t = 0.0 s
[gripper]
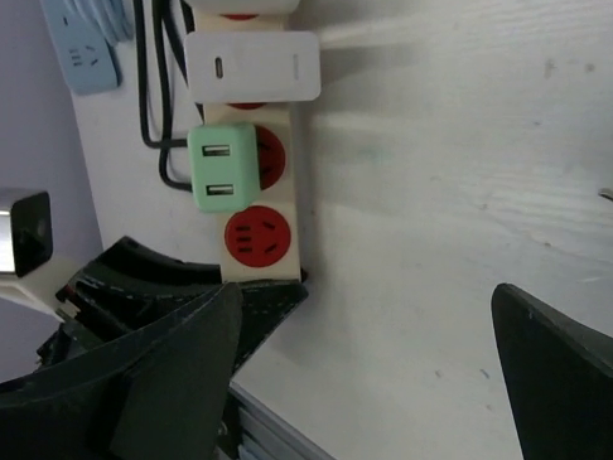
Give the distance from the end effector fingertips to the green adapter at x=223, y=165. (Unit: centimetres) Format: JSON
{"answer_cm": 10.7}
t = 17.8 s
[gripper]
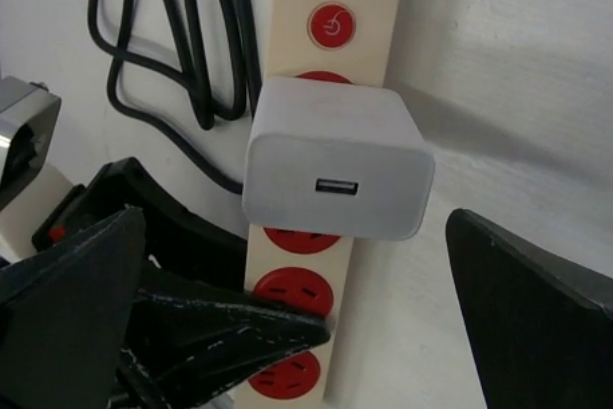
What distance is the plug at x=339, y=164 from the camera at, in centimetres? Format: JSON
{"answer_cm": 14.0}
